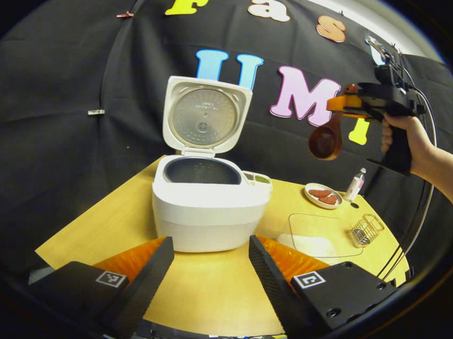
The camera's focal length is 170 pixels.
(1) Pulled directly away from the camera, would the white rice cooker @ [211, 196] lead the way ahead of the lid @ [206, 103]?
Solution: no
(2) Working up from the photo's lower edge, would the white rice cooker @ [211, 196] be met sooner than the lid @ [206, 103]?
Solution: yes
